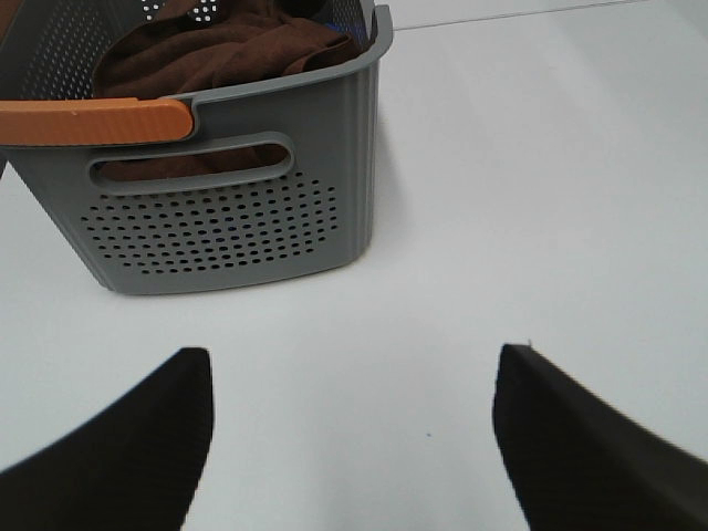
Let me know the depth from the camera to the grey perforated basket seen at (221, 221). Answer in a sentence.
The grey perforated basket seen at (221, 221) has a depth from the camera of 37.5 cm.
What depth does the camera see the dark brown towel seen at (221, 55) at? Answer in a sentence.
Relative to the camera, the dark brown towel seen at (221, 55) sits at a depth of 41.8 cm.
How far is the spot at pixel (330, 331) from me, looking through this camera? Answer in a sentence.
The z-distance from the camera to the spot at pixel (330, 331) is 41.8 cm.
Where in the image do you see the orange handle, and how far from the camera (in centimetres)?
(100, 120), 29.1 cm
